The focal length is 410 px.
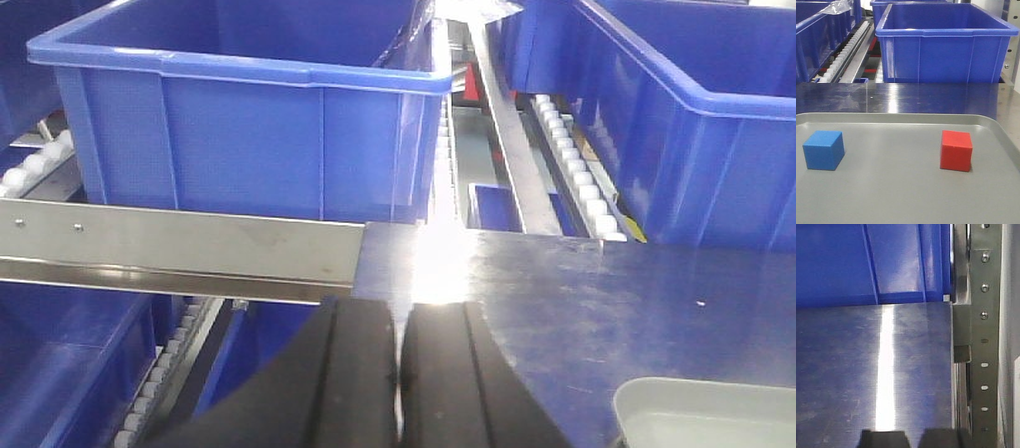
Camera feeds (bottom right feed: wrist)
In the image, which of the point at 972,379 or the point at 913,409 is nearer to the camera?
the point at 913,409

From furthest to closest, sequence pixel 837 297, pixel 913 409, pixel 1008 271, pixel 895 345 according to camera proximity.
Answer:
1. pixel 1008 271
2. pixel 837 297
3. pixel 895 345
4. pixel 913 409

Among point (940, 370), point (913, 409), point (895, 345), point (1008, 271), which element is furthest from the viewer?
point (1008, 271)

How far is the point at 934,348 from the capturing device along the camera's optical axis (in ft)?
1.409

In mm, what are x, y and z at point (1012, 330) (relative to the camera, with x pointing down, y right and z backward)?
(-10, 209, -822)

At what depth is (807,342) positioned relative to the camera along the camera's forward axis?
0.471 metres

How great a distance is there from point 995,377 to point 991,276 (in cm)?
19.4

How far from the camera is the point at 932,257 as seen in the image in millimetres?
519

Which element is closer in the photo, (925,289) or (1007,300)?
(925,289)

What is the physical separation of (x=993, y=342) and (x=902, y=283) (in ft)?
0.774

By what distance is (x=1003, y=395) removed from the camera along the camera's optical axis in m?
0.902

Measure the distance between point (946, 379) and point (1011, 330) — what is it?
48.6 cm

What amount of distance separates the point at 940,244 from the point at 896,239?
0.054 meters

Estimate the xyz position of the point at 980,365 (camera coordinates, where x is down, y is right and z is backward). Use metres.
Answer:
(0.051, 0.127, -0.723)

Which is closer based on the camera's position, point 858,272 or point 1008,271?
point 858,272

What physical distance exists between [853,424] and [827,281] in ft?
0.876

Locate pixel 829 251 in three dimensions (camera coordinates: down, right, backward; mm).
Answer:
(-106, -98, -525)

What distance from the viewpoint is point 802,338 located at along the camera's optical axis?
0.481m

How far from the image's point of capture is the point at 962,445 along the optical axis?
105mm

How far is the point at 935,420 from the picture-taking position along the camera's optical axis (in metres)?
0.328

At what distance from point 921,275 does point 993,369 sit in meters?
0.275

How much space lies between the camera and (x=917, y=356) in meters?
0.418

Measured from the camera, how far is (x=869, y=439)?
107 millimetres
